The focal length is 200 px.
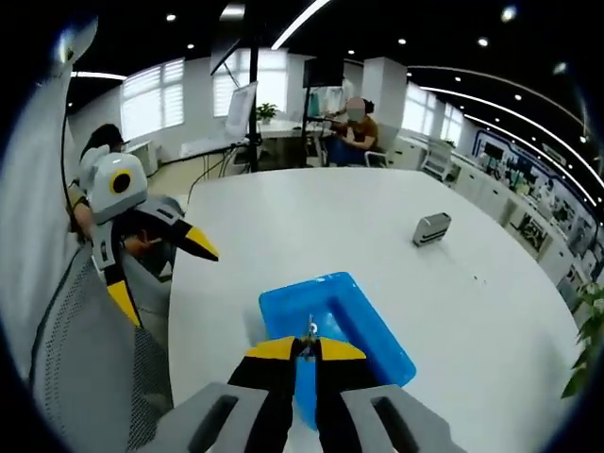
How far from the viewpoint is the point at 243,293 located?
11.10 inches

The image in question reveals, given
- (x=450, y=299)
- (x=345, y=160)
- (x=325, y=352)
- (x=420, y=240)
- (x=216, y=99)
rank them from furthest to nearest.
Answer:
(x=216, y=99), (x=345, y=160), (x=420, y=240), (x=450, y=299), (x=325, y=352)

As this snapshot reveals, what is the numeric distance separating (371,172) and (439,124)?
544.6 cm

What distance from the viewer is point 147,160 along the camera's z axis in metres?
2.423

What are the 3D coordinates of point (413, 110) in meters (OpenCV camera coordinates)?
(2.588, -3.090, 3.447)

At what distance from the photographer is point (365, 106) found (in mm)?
1573

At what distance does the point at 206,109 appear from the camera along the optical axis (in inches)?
107.74

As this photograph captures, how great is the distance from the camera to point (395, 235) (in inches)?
16.94

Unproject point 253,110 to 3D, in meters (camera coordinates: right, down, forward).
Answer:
(-0.216, -0.552, 0.694)

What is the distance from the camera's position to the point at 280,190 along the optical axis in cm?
57.2

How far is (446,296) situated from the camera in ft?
0.952

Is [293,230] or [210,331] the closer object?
[210,331]

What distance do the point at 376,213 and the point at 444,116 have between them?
6025 mm

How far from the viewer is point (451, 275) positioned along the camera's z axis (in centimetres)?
33.3

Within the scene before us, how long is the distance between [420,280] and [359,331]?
0.174 meters

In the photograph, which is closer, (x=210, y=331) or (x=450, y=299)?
(x=210, y=331)

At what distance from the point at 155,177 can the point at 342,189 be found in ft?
11.176
